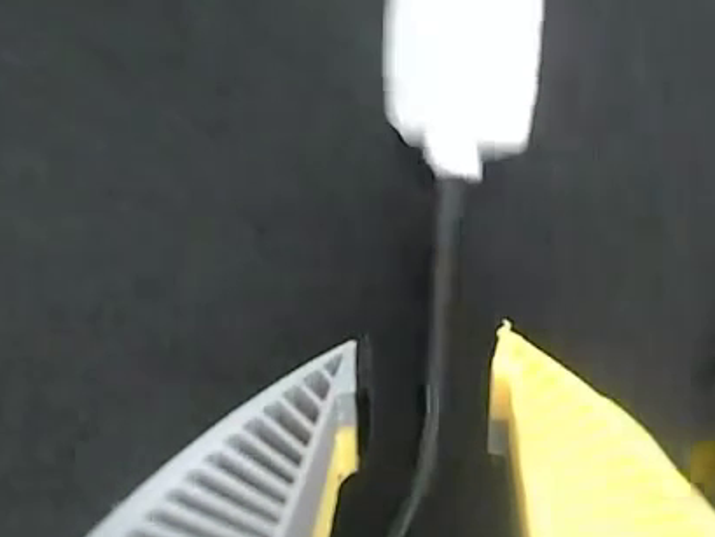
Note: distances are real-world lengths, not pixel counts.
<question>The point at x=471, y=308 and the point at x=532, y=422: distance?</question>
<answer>Approximately 82 mm</answer>
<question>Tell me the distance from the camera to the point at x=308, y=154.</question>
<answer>Approximately 179 mm</answer>
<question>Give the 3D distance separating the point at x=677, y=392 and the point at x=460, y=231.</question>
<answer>Approximately 84 mm</answer>
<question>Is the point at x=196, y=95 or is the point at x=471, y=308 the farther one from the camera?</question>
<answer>The point at x=471, y=308</answer>
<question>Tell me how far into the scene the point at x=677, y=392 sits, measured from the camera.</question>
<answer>Approximately 224 mm</answer>
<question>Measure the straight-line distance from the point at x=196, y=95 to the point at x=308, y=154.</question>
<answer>Approximately 27 mm</answer>
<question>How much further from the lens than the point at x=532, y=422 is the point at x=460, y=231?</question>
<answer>Approximately 82 mm</answer>
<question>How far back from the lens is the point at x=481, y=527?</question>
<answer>Approximately 190 mm</answer>
